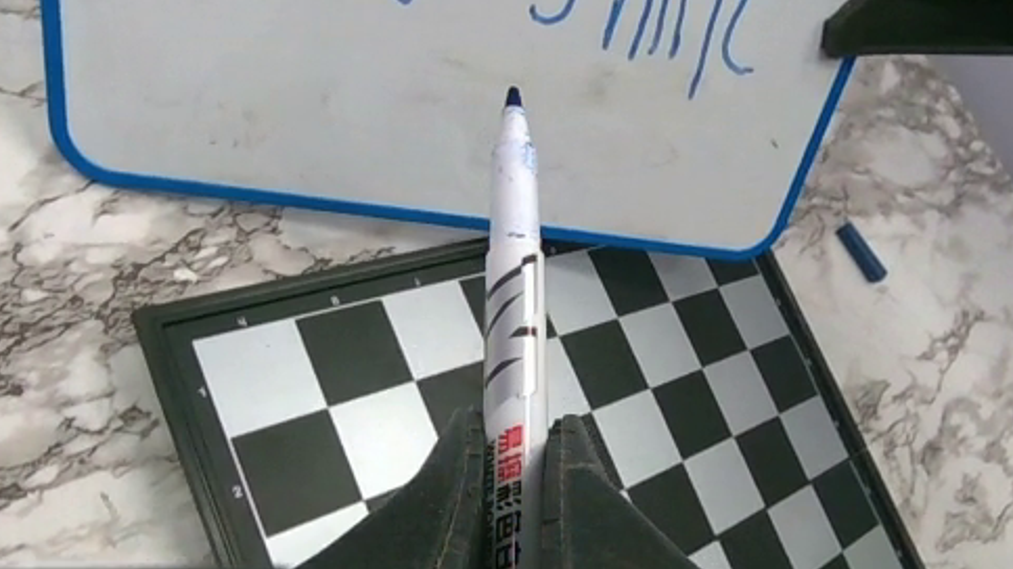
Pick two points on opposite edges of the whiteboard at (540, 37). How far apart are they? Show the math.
True size ~ 28.6 cm
Endpoints: (44, 37), (817, 37)
Size in the image = 817 - 44 = 773 px
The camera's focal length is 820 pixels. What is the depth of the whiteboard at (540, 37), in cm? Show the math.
Depth = focal length * true size / size in the image = 820 * 28.6 / 773 = 30.3 cm
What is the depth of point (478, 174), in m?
0.335
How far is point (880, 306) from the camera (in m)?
0.522
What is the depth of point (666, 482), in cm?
35.7
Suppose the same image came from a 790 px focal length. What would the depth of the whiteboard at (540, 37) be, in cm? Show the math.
Depth = focal length * true size / size in the image = 790 * 28.6 / 773 = 29.2 cm
